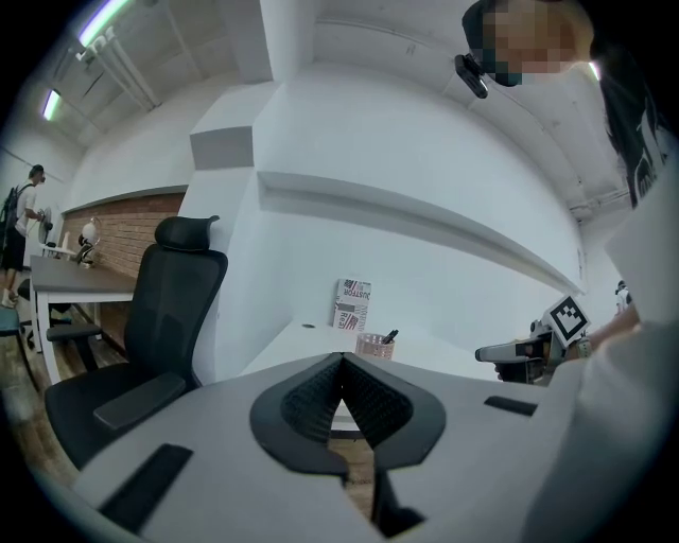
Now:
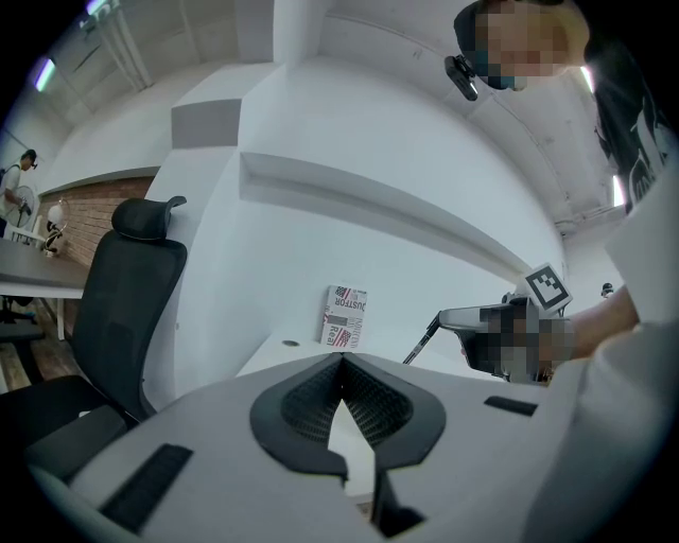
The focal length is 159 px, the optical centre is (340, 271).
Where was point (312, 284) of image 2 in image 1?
[325, 278]
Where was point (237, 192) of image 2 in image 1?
[258, 204]
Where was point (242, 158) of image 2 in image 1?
[259, 176]
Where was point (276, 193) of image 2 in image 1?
[291, 203]
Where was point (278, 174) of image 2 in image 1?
[291, 186]
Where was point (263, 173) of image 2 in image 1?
[278, 186]
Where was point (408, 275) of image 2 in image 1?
[410, 267]
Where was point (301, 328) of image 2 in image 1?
[317, 313]
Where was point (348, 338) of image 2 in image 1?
[356, 322]
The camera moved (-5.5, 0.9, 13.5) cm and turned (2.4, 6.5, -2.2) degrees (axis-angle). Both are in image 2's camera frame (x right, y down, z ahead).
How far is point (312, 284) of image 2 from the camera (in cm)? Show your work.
Same point in image 1: (325, 278)
Lens distortion: small
With the camera's turn undone = (325, 278) rotated by (-2.4, -6.5, 2.2) degrees = (306, 284)
Parallax in x = 306 − 312 = -6 px, too small to triangulate
Estimated depth ≈ 68.8 cm
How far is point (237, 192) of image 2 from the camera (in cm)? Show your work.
Same point in image 1: (258, 204)
Lens distortion: too large to triangulate
Estimated depth ≈ 62.9 cm
